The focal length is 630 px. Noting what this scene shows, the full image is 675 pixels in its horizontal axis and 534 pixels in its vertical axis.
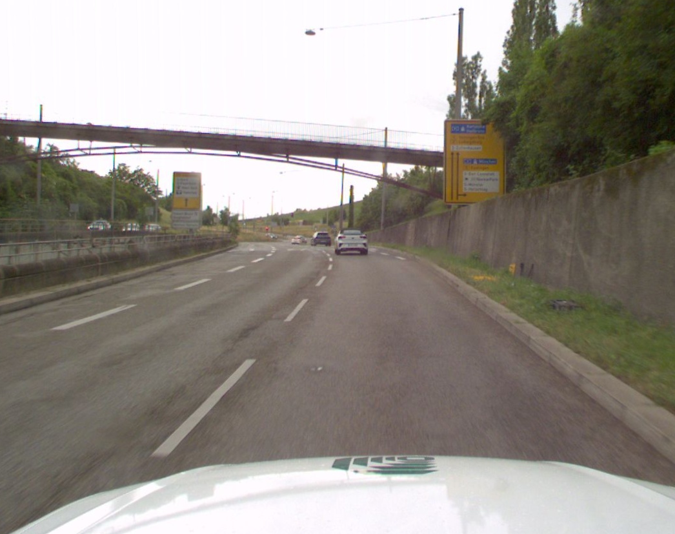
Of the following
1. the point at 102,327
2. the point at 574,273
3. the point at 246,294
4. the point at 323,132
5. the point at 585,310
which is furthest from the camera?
the point at 323,132

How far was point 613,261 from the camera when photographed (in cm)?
912

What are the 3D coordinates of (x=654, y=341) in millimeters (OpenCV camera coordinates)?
(3342, 766, 6456)

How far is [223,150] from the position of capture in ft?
139

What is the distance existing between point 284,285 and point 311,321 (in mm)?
6590

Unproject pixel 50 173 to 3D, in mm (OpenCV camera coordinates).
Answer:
(-31991, -10569, 71853)

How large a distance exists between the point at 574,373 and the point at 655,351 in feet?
2.68

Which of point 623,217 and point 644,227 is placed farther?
point 623,217

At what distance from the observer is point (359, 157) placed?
44751 millimetres

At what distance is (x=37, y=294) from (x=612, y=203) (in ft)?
36.8

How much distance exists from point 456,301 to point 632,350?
6.36m

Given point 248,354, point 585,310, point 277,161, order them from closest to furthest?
point 248,354
point 585,310
point 277,161

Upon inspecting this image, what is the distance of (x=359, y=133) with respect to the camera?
42.0m

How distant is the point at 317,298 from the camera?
43.9ft

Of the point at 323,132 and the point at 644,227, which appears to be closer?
the point at 644,227

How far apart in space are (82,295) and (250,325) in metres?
6.39

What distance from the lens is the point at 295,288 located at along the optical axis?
15.8m

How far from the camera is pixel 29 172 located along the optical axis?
2561 inches

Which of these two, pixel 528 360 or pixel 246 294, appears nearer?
pixel 528 360

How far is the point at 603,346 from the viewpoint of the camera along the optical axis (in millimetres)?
6558

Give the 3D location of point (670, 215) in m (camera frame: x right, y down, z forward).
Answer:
(4.06, -0.61, 7.33)

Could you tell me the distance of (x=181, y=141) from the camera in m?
42.0

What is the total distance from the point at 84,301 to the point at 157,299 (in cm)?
147
